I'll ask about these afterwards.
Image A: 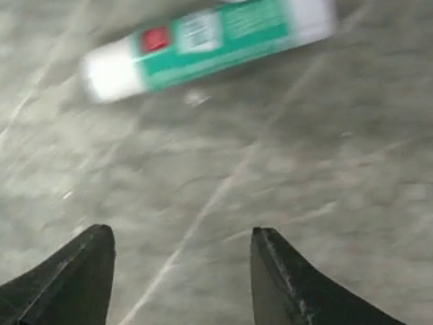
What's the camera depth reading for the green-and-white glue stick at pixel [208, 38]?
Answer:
0.172 meters
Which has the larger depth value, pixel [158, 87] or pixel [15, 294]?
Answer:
pixel [158, 87]
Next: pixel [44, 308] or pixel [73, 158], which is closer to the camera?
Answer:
pixel [44, 308]
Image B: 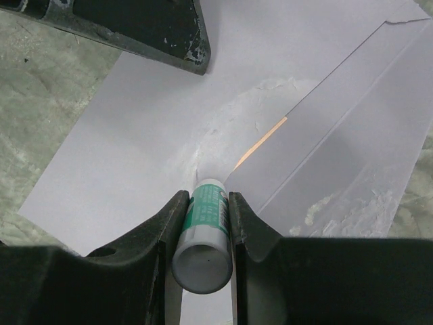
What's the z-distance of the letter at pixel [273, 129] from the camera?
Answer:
0.156 meters
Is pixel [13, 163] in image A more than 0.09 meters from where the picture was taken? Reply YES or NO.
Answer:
YES
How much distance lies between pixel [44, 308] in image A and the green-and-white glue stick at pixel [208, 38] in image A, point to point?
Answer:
0.104 meters
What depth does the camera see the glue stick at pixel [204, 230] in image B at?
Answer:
0.099 meters
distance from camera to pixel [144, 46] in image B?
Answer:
0.103 meters
